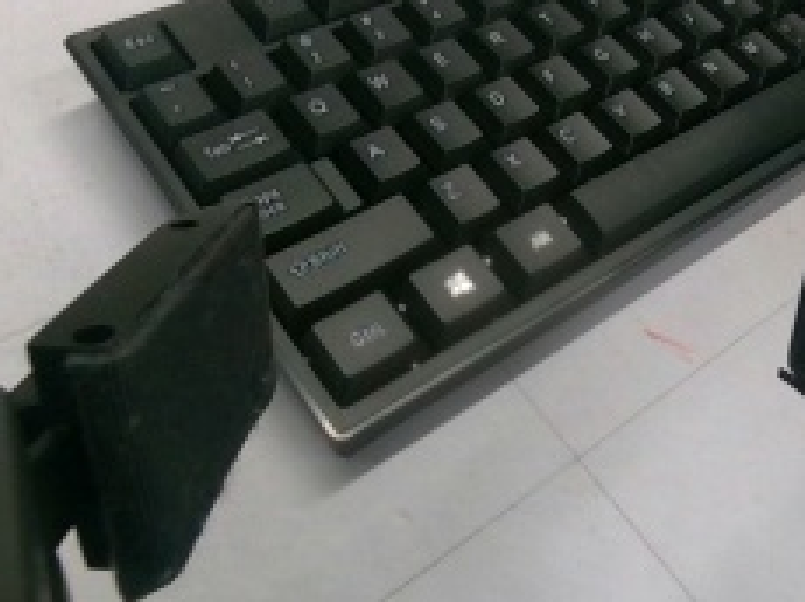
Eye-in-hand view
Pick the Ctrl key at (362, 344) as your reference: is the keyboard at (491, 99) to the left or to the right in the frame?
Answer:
Right
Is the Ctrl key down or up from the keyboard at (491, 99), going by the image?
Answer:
Down
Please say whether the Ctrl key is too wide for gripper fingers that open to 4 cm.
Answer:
Nope
